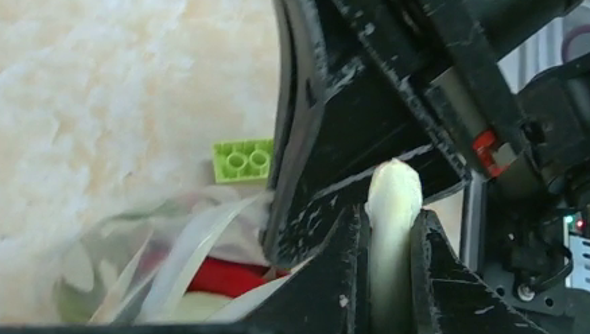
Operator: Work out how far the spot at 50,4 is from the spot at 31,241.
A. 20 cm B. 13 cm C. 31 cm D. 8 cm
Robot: A.
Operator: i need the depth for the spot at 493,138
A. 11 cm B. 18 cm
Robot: B.
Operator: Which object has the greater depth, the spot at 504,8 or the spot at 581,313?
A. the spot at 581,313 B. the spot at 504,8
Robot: A.
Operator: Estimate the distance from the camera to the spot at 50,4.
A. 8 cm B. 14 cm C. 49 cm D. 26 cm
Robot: C.
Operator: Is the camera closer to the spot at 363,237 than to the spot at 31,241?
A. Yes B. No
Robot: A.
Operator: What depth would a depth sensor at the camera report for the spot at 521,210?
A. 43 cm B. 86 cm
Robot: A.
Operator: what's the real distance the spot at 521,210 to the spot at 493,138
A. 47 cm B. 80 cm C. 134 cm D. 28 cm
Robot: D.
